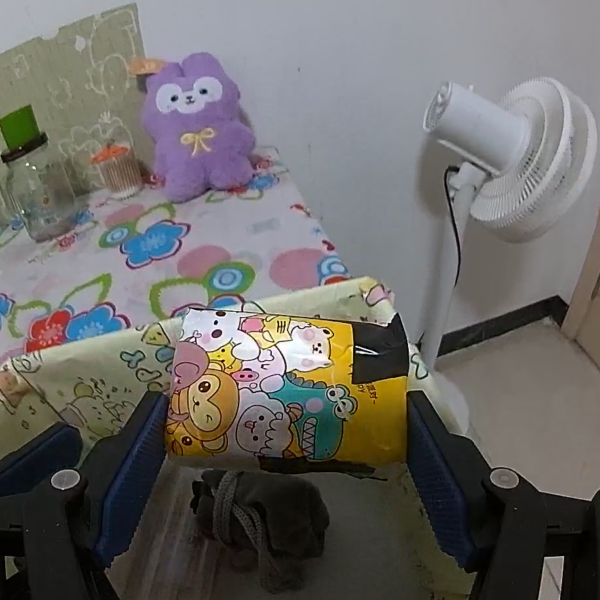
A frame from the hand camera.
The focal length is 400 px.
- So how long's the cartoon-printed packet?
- 6.7 cm
